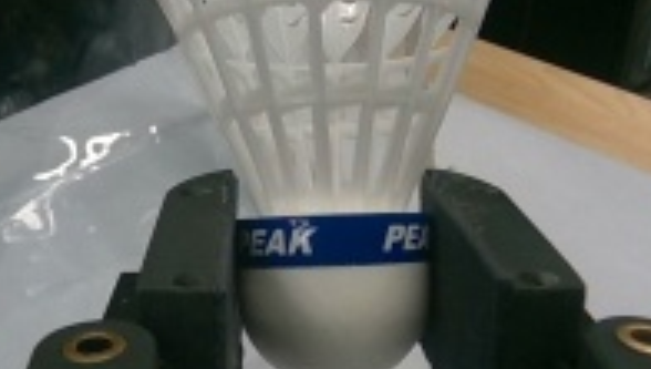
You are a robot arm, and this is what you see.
Along the camera's viewing axis, the white plastic shuttlecock at (x=327, y=101) is 9.9 centimetres out.
Depth comparison of the point at (x=639, y=108) and the point at (x=486, y=167): the farther is the point at (x=639, y=108).
Of the two, the point at (x=559, y=340) and the point at (x=513, y=81), the one nearest the camera is the point at (x=559, y=340).
As for the point at (x=320, y=164) and the point at (x=177, y=141), the farther away is the point at (x=177, y=141).
